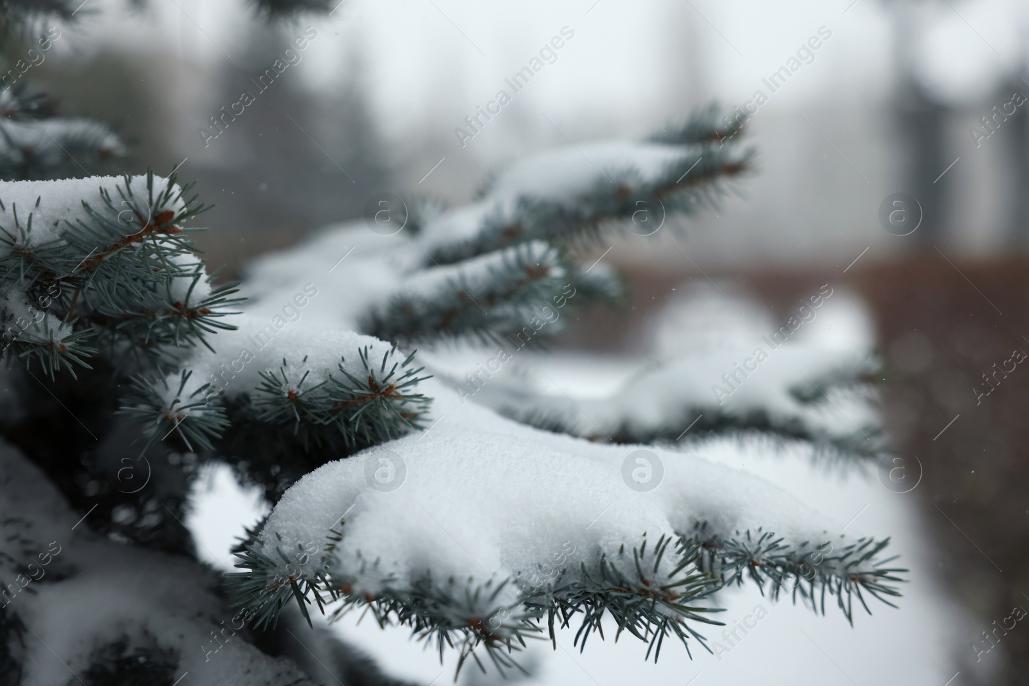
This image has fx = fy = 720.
In this picture, how far from the camera is the snow pile on branch at (539,536)?
A) 7.3 cm B) 3.5 cm C) 15.2 cm D) 31.7 cm
D)
what is distance of the spruce branch at (572,593) to the camera
A) 31.4 cm B) 15.0 cm C) 3.4 cm D) 7.1 cm
A)
